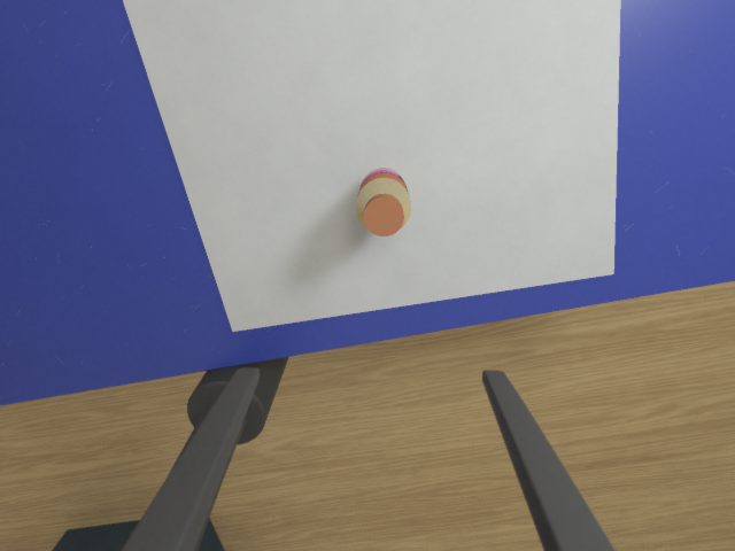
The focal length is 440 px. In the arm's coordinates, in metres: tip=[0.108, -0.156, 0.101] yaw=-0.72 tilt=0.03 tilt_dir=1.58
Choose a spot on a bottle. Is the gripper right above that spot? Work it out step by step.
Bottle: at (383, 202)
Going straight down, the gripper lands at: (376, 224)
Offset right in the image ≈ 0.005 m
Offset up in the image ≈ 0.017 m
Image right, in the arm's axes = (cos(yaw), sin(yaw)) = (cos(-0.72), sin(-0.72)) = (0.752, -0.659)
Image up, in the arm's axes = (-sin(yaw), cos(yaw)) = (0.659, 0.752)
Move = offset right × image right + offset up × image up = 0.005 × (0.752, -0.659) + 0.017 × (0.659, 0.752) = (0.015, 0.009) m
Goal = tip + move = (0.108, -0.156) + (0.015, 0.009) = (0.123, -0.147) m
Length of the move = √(0.015² + 0.009²) = 0.017 m
Lined up (within 0.02 m)? 0.017 < 0.02, so yes
